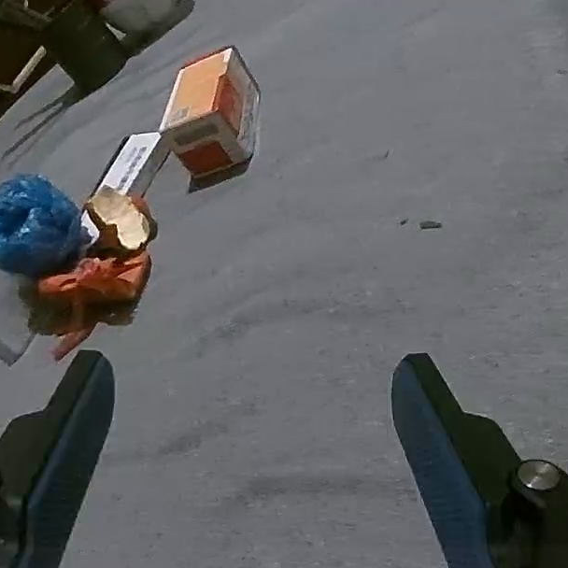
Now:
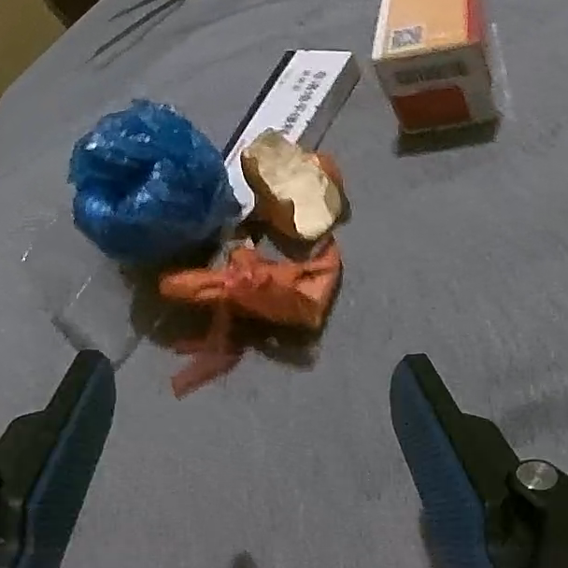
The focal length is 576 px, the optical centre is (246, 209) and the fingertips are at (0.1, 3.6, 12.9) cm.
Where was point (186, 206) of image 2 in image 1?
[51, 235]
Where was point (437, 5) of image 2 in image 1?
[201, 90]
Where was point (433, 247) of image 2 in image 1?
[202, 241]
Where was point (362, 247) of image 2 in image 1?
[163, 250]
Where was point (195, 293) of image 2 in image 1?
[60, 287]
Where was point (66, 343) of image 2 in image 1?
out of view
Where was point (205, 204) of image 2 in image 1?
[64, 233]
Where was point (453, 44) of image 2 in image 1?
[203, 113]
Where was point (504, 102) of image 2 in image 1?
[255, 147]
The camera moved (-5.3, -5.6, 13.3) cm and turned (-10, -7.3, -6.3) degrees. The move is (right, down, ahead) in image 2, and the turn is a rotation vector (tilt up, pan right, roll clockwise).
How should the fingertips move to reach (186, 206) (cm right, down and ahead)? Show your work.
Same point in image 1: (51, 235)
Lens distortion: small
Without the rotation = (51, 235) rotated by (10, 7.3, 6.3) degrees = (132, 118)
Parallax in y = 118 − 206 = -88 px
Pixels from centre = 118 − 209 = -91 px
Depth = (focal length × move down − pixels from centre × move ahead) / parallax = (576 × (-5.6) − (-91) × 13.3) / (-88) = (-3225.6 − (-1210.3)) / (-88) = -2015.3 / (-88) = 22.9 cm
Right of the camera = (x − centre x) × depth / focal length = (186 − 246) × 22.9 / 576 = -2.4 cm
Down from the camera = (y − centre y) × depth / focal length = (206 − 209) × 22.9 / 576 = -0.1 cm
Offset = (right, down, depth) − fingertips = (-2.4, -0.1, 22.9) − (0.1, 3.6, 12.9) = (-2.5, -3.7, 10.0) cm
Between the fingers? no
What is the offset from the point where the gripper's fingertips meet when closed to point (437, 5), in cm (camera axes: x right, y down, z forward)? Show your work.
Same point in image 1: (201, 90)
Lens distortion: too large to triangulate
Depth by eye ≈ 22.8 cm
Right of the camera ≈ 8.2 cm
Down from the camera ≈ -8.8 cm
Offset = (right, down, depth) − fingertips = (8.2, -8.8, 22.8) − (0.1, 3.6, 12.9) = (8.1, -12.4, 9.9) cm
Between the fingers? no
